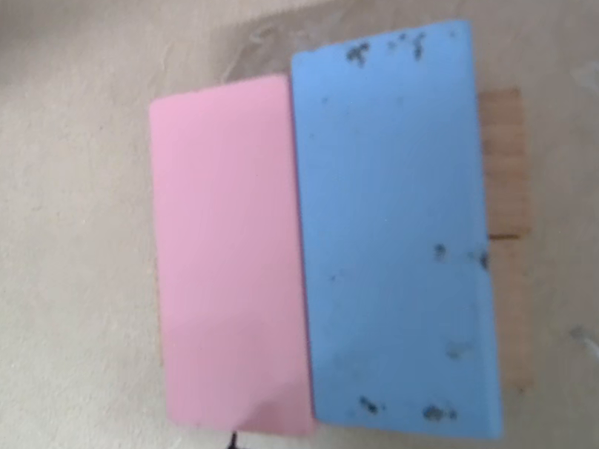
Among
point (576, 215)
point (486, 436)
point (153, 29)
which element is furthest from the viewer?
point (153, 29)

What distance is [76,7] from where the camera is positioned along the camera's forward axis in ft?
0.438

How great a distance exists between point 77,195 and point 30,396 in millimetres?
59

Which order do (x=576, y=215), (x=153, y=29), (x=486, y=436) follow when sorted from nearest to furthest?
(x=486, y=436) → (x=576, y=215) → (x=153, y=29)

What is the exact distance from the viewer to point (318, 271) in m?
0.088

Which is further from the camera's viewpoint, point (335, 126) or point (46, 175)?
point (46, 175)

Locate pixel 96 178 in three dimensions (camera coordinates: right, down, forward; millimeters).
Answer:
(-58, -12, 134)

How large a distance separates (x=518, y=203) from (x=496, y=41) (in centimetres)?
3.4

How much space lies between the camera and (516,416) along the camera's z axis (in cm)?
10.9

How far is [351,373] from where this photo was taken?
0.087 meters

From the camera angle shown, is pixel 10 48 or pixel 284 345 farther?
pixel 10 48

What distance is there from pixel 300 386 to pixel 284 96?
0.048 metres

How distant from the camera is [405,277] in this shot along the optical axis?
0.276 ft

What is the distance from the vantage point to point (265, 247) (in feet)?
0.296

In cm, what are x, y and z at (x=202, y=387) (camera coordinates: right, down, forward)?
(-1.9, 2.9, 9.4)

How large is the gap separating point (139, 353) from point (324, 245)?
0.071 metres

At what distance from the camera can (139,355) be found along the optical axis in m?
0.132

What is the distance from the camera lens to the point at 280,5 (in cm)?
11.8

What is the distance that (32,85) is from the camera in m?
0.139

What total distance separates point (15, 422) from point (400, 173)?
0.136 m

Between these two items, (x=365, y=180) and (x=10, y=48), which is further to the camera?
(x=10, y=48)

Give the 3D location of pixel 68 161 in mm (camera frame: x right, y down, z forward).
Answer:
(-67, -17, 136)

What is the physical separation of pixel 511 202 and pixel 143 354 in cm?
9.5
